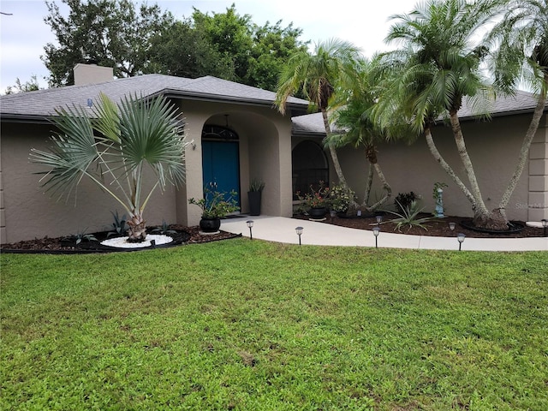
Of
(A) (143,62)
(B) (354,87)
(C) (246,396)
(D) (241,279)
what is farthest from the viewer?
(A) (143,62)

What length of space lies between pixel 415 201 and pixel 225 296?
7.83 metres

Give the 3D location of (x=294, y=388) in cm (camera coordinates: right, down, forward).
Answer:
(16, 144, 290)

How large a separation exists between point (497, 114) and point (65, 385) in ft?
33.7

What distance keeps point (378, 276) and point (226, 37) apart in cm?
2671

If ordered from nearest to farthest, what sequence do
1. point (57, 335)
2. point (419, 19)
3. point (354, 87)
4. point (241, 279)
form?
1. point (57, 335)
2. point (241, 279)
3. point (419, 19)
4. point (354, 87)

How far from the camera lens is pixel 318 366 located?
319cm

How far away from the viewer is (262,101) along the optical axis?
1038cm

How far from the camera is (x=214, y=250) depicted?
24.3ft

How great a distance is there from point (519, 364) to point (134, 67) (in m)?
28.0

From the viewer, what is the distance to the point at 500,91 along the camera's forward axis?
8.37m

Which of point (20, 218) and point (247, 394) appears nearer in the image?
point (247, 394)

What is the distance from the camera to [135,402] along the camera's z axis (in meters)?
2.76

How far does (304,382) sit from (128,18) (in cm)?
2945

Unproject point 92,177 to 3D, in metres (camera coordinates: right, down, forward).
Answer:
(-4.10, -0.63, 8.34)

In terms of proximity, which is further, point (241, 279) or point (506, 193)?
point (506, 193)

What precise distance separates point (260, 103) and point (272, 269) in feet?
19.3

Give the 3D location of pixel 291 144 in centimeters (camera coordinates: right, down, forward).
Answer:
(62, -216, 1295)

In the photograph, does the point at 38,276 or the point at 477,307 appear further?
the point at 38,276

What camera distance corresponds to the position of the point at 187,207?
9.84 metres

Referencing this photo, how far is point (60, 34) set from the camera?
24453mm

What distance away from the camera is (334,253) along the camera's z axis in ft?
22.9

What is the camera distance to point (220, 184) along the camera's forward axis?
12.2 m
